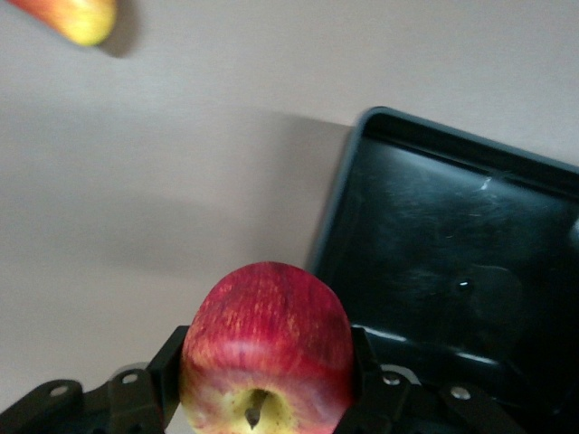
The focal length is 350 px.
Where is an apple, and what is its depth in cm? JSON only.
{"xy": [266, 368], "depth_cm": 11.3}
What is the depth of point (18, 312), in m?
0.354
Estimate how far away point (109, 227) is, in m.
0.329
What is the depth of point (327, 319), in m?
0.131
